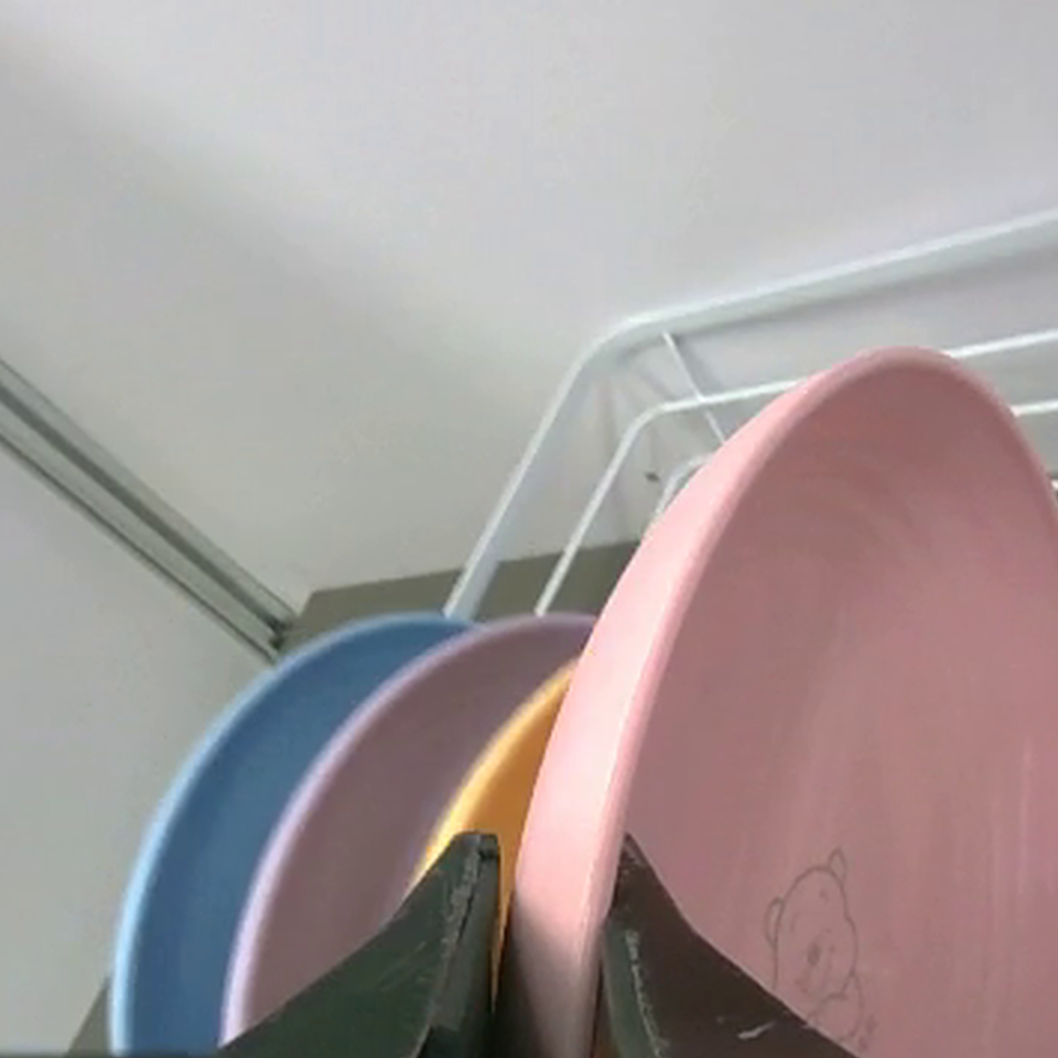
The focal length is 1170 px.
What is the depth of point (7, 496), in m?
0.667
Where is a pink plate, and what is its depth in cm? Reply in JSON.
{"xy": [353, 830], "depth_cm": 25.5}
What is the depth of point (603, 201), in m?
0.417
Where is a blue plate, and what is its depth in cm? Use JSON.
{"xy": [207, 838], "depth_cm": 27.8}
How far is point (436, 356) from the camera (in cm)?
52.2
